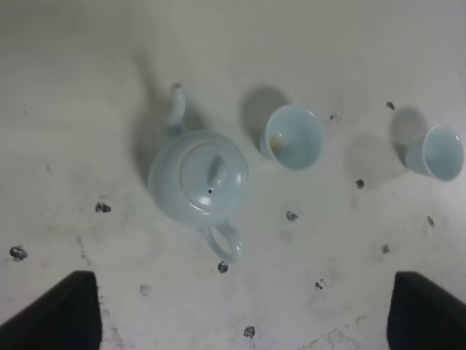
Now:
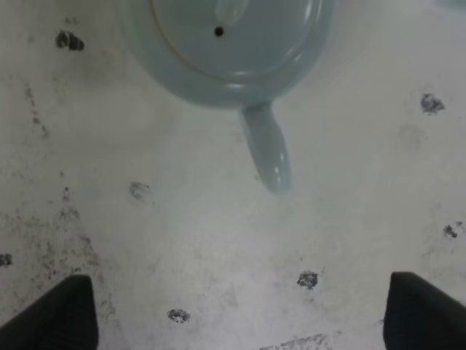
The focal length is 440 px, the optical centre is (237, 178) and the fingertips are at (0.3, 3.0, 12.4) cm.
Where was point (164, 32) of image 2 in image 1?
[187, 193]
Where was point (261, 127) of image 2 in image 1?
[225, 231]
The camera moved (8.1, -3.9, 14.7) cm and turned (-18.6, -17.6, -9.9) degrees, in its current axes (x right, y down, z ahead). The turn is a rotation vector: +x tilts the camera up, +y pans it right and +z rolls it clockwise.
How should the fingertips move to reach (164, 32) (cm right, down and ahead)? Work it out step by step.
Match in image 1: (187, 193)
Lens distortion: small
Without the rotation = (187, 193) rotated by (18.6, 17.6, 9.9) degrees = (336, 48)
Disparity in x = 336 − 164 = 172 px
Pixels from centre = 336 − 237 = 99 px
Depth = (focal length × move right − pixels from centre × move ahead) / disparity = (440 × 8.1 − 99 × 14.7) / 172 = (3564 − 1455.3) / 172 = 2108.7 / 172 = 12.3 cm
Right of the camera = (x − centre x) × depth / focal length = (164 − 237) × 12.3 / 440 = -2.0 cm
Down from the camera = (y − centre y) × depth / focal length = (32 − 178) × 12.3 / 440 = -4.1 cm
From the fingertips = (right, down, depth) − fingertips = (-2.0, -4.1, 12.3) − (0.3, 3.0, 12.4) = (-2.3, -7.1, -0.1) cm
Would the fingertips close on that exact spot? no
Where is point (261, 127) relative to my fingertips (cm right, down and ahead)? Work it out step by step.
Match in image 1: (225, 231)
Lens distortion: small
Without the rotation = (225, 231) rotated by (18.6, 17.6, 9.9) degrees = (368, 95)
Disparity in x = 368 − 261 = 107 px
Pixels from centre = 368 − 237 = 131 px
Depth = (focal length × move right − pixels from centre × move ahead) / disparity = (440 × 8.1 − 131 × 14.7) / 107 = (3564 − 1925.7) / 107 = 1638.3 / 107 = 15.3 cm
Right of the camera = (x − centre x) × depth / focal length = (261 − 237) × 15.3 / 440 = 0.8 cm
Down from the camera = (y − centre y) × depth / focal length = (127 − 178) × 15.3 / 440 = -1.8 cm
From the fingertips = (right, down, depth) − fingertips = (0.8, -1.8, 15.3) − (0.3, 3.0, 12.4) = (0.5, -4.8, 2.9) cm
Would the fingertips close on that exact spot? no
